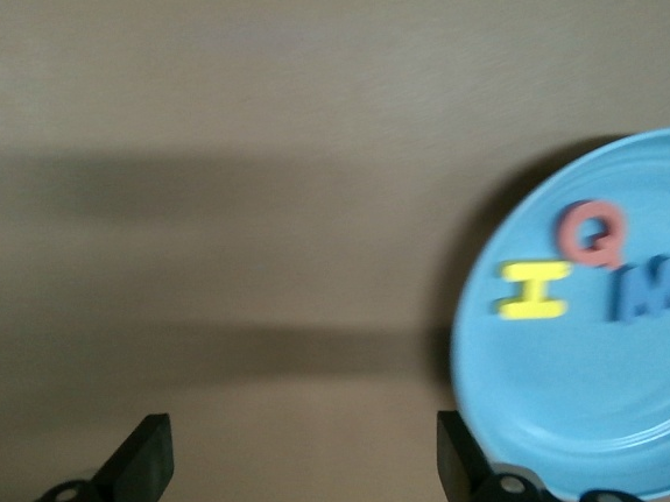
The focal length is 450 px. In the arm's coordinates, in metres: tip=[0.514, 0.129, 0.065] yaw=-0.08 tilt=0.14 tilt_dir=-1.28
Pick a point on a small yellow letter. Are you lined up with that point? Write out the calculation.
Small yellow letter: at (533, 304)
Going straight down, the gripper lands at: (305, 339)
Gap right in the picture ≈ 0.113 m
Gap up in the picture ≈ 0.019 m
Picture right, in the arm's axes = (cos(yaw), sin(yaw)) = (cos(-0.08), sin(-0.08)) = (0.997, -0.080)
Picture up, in the arm's axes = (-sin(yaw), cos(yaw)) = (0.080, 0.997)
Move = gap right * picture right + gap up * picture up = 0.113 * (0.997, -0.080) + 0.019 * (0.080, 0.997) = (0.114, 0.010) m
New position = tip + move = (0.514, 0.129) + (0.114, 0.010) = (0.628, 0.139) m
Length of the move = sqrt(0.114^2 + 0.010^2) = 0.114 m
Lined up (within 0.02 m)? 0.114 >= 0.02, so no
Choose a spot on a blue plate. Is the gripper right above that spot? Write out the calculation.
Blue plate: at (579, 344)
Going straight down, the gripper lands at: (305, 339)
Gap right in the picture ≈ 0.143 m
Gap up in the picture ≈ -0.007 m
Picture right, in the arm's axes = (cos(yaw), sin(yaw)) = (cos(-0.08), sin(-0.08)) = (0.997, -0.080)
Picture up, in the arm's axes = (-sin(yaw), cos(yaw)) = (0.080, 0.997)
Move = gap right * picture right + gap up * picture up = 0.143 * (0.997, -0.080) + (-0.007) * (0.080, 0.997) = (0.142, -0.018) m
New position = tip + move = (0.514, 0.129) + (0.142, -0.018) = (0.656, 0.111) m
Length of the move = sqrt(0.142^2 + (-0.018)^2) = 0.143 m
Lined up (within 0.02 m)? 0.143 >= 0.02, so no
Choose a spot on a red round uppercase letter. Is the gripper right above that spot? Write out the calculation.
Red round uppercase letter: at (603, 254)
Going straight down, the gripper lands at: (305, 339)
Gap right in the picture ≈ 0.145 m
Gap up in the picture ≈ 0.043 m
Picture right, in the arm's axes = (cos(yaw), sin(yaw)) = (cos(-0.08), sin(-0.08)) = (0.997, -0.080)
Picture up, in the arm's axes = (-sin(yaw), cos(yaw)) = (0.080, 0.997)
Move = gap right * picture right + gap up * picture up = 0.145 * (0.997, -0.080) + 0.043 * (0.080, 0.997) = (0.148, 0.031) m
New position = tip + move = (0.514, 0.129) + (0.148, 0.031) = (0.662, 0.160) m
Length of the move = sqrt(0.148^2 + 0.031^2) = 0.151 m
Lined up (within 0.02 m)? 0.151 >= 0.02, so no
